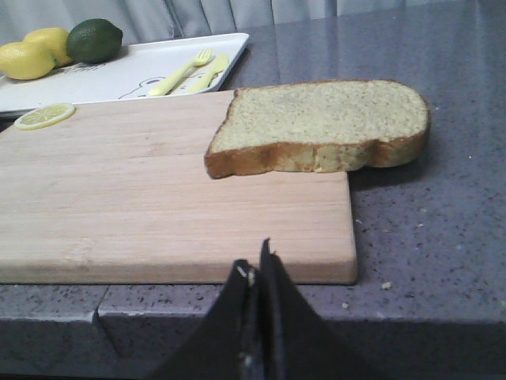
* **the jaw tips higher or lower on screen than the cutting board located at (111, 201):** Lower
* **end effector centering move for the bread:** Right 5.0 centimetres; up 1.5 centimetres
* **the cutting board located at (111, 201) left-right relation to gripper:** Left
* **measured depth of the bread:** 25.4 centimetres
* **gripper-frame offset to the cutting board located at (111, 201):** Left 9.3 centimetres; down 2.9 centimetres; forward 13.1 centimetres
